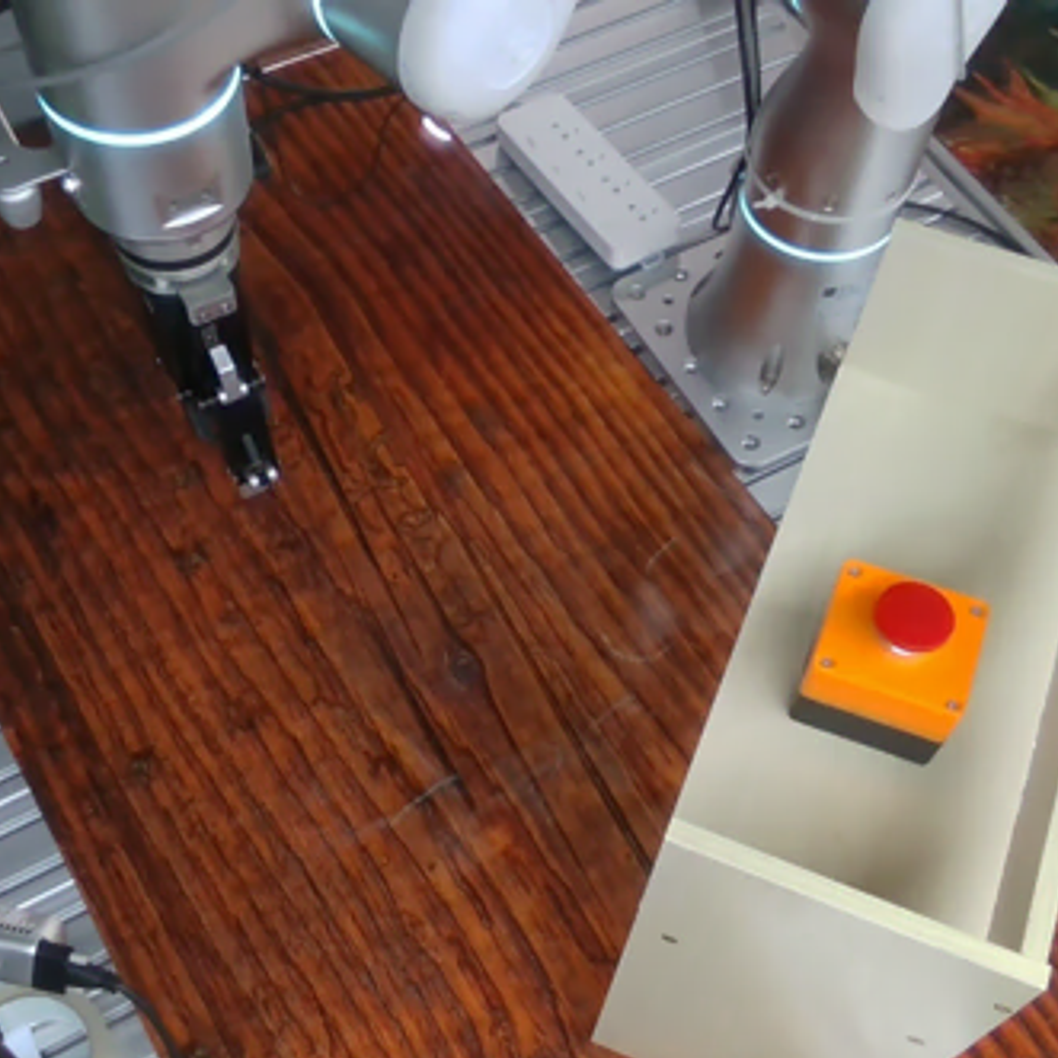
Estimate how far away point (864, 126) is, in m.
1.00
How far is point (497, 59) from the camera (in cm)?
66.3
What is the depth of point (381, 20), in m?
0.65
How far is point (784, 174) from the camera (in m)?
1.06
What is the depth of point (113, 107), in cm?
68.8
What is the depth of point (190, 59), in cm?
68.1
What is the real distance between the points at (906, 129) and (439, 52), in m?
0.49
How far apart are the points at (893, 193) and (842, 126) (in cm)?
8.9
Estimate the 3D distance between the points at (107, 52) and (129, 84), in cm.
2.0
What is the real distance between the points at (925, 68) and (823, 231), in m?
0.16
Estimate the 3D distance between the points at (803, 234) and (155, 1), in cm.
59.2
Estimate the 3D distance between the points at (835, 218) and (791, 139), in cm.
7.2
